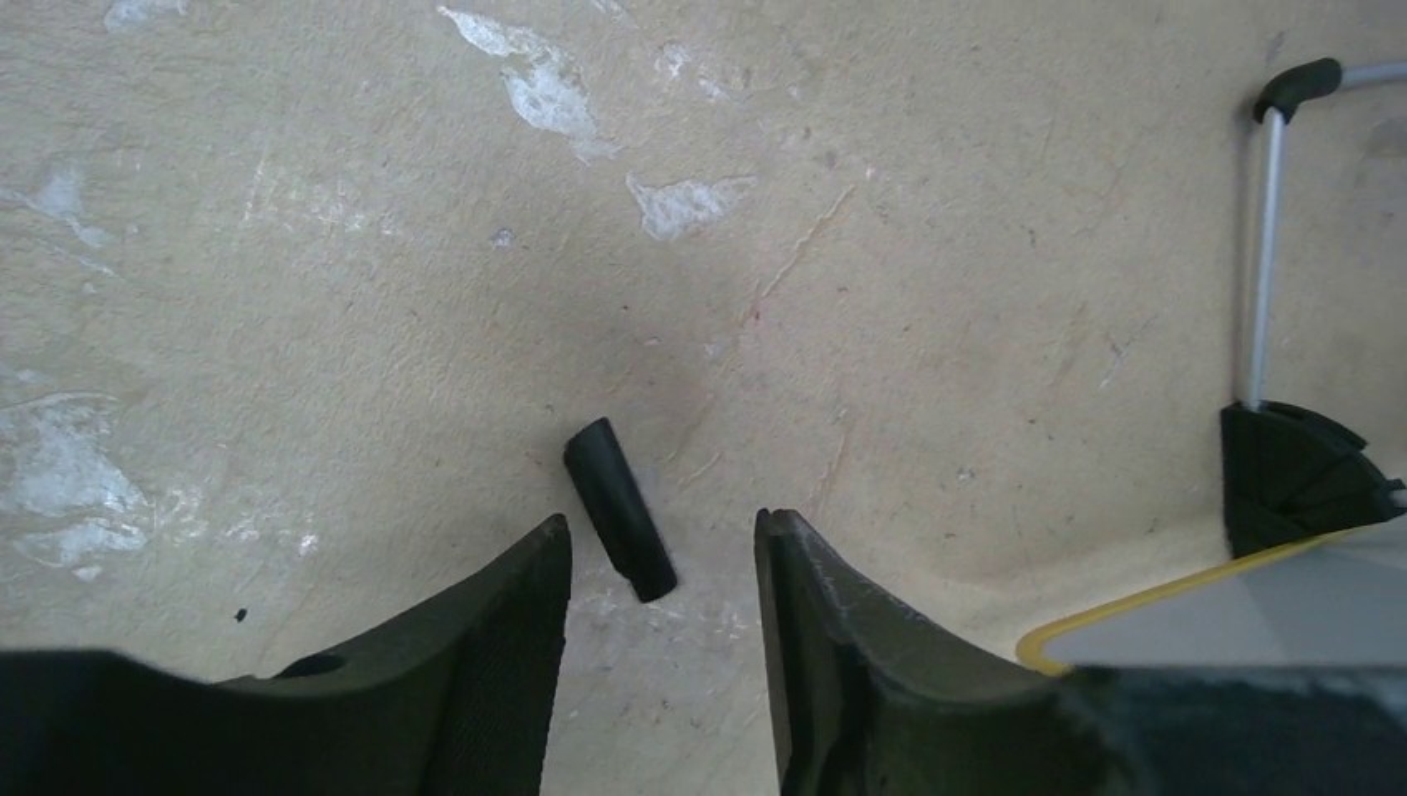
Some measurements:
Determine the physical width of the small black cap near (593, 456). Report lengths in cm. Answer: 1.2
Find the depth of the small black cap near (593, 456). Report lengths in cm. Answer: 16.4
